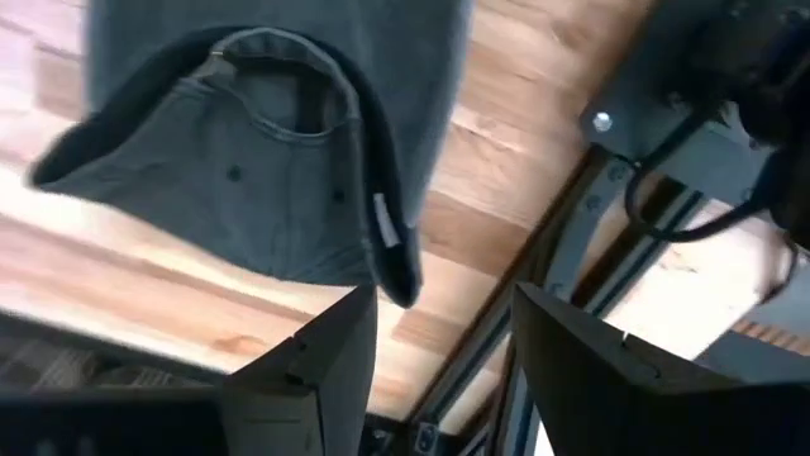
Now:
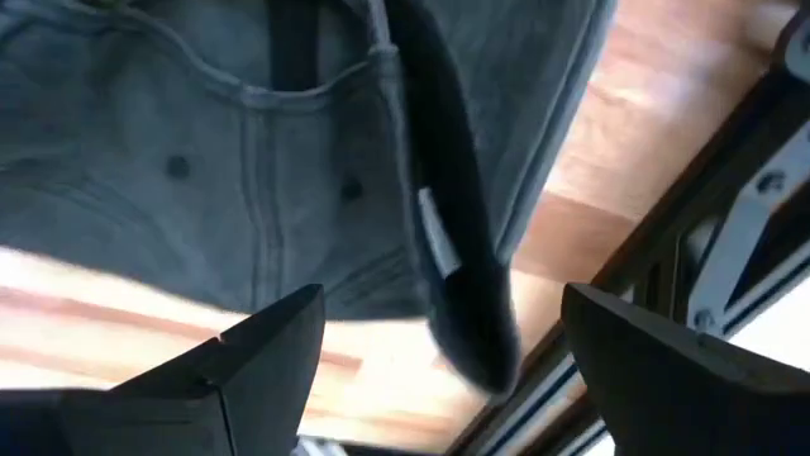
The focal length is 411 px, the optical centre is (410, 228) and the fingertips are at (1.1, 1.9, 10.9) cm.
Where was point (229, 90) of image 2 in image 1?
[270, 130]
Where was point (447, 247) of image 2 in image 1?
[392, 233]
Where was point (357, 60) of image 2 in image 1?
[340, 119]
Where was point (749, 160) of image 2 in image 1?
[579, 189]
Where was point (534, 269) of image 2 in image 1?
[465, 261]
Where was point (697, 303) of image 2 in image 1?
[554, 278]
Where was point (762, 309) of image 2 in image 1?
[621, 296]
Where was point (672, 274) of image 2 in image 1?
[542, 261]
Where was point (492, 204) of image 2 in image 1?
[405, 203]
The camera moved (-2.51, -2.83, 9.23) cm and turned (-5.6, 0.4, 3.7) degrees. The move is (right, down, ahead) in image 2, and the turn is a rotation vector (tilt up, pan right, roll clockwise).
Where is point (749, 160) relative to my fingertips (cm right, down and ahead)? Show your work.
In image 1: (579, 189)
Lens distortion: small
With the camera's turn undone = (579, 189) rotated by (5.6, -0.4, -3.7) degrees = (574, 137)
Parallax in x = 574 - 749 = -175 px
Pixels from centre = 574 - 410 = 164 px
Depth = (focal length * move right - pixels from centre * move ahead) / parallax = (411 * (-2.51) - 164 * 9.23) / (-175) = (-1031.61 - 1513.72) / (-175) = -2545.33 / (-175) = 14.5 cm
Right of the camera ~ 12.2 cm
Down from the camera ~ -2.4 cm
From the fingertips = (right, down, depth) - fingertips = (12.2, -2.4, 14.5) - (1.1, 1.9, 10.9) = (11.1, -4.3, 3.6) cm
Would closing now pinch that exact spot? no
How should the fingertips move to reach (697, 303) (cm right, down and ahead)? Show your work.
In image 1: (554, 278)
Lens distortion: small
With the camera's turn undone = (554, 278) rotated by (5.6, -0.4, -3.7) degrees = (552, 228)
Parallax in x = 552 - 697 = -145 px
Pixels from centre = 552 - 410 = 142 px
Depth = (focal length * move right - pixels from centre * move ahead) / parallax = (411 * (-2.51) - 142 * 9.23) / (-145) = (-1031.61 - 1310.66) / (-145) = -2342.27 / (-145) = 16.2 cm
Right of the camera ~ 11.5 cm
Down from the camera ~ 3.0 cm
From the fingertips = (right, down, depth) - fingertips = (11.5, 3.0, 16.2) - (1.1, 1.9, 10.9) = (10.4, 1.1, 5.3) cm
Would closing now pinch that exact spot? no
